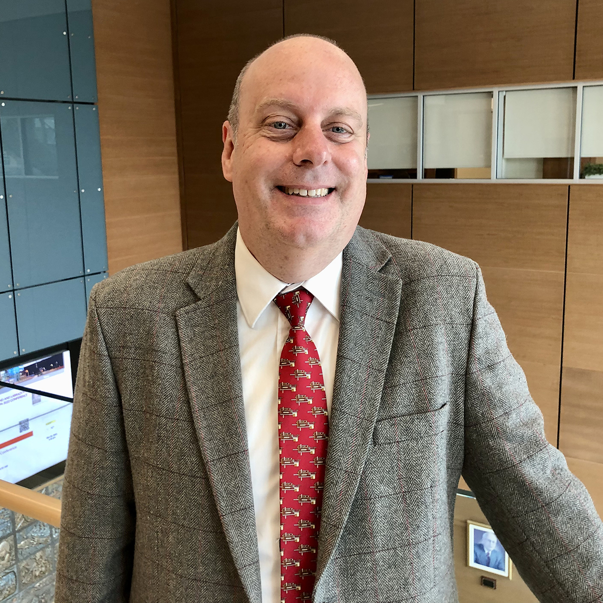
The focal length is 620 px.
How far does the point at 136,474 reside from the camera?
1.14 m

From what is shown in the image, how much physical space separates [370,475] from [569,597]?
38cm

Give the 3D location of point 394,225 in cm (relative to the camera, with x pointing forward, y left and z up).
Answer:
(559, -84, 68)

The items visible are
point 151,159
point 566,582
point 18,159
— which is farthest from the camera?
point 151,159

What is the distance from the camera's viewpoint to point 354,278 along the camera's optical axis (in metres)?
1.17

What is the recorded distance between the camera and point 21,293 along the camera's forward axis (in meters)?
4.98

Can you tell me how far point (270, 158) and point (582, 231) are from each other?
14.5 ft

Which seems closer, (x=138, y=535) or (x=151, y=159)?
(x=138, y=535)

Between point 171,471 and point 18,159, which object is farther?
point 18,159

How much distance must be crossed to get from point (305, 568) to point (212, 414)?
308mm

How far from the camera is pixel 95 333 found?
1141mm

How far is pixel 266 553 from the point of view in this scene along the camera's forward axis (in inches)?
42.8

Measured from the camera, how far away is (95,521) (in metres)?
1.15

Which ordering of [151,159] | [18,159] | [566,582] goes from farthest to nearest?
1. [151,159]
2. [18,159]
3. [566,582]

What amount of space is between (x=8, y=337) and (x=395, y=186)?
137 inches

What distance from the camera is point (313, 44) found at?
110cm

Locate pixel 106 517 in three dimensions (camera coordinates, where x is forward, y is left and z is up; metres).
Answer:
(1.16, 0.36, -0.40)

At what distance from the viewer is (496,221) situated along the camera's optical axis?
5.17 meters

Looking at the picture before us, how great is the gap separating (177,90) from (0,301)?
115 inches

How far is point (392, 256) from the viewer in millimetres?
1192

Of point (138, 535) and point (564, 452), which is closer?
point (138, 535)

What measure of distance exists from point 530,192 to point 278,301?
437cm

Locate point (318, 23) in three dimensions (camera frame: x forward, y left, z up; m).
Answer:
(5.65, -0.16, 2.53)
